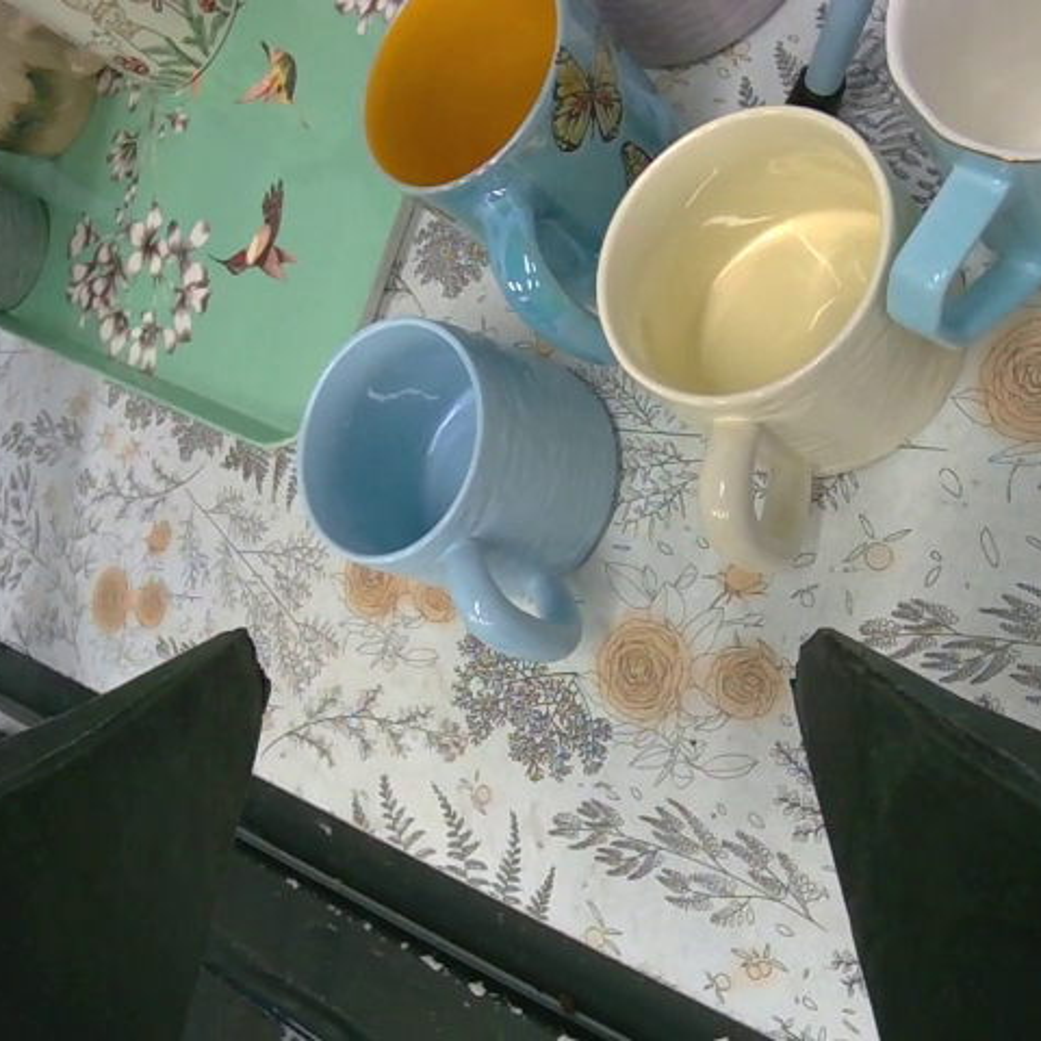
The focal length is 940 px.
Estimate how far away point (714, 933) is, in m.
0.333
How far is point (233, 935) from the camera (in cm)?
46.5
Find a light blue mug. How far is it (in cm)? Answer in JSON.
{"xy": [486, 508], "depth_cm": 32.3}
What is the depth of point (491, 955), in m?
0.394
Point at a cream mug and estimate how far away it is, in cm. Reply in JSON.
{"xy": [762, 222], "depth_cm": 33.9}
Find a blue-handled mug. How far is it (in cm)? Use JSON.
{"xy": [499, 87], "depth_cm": 35.1}
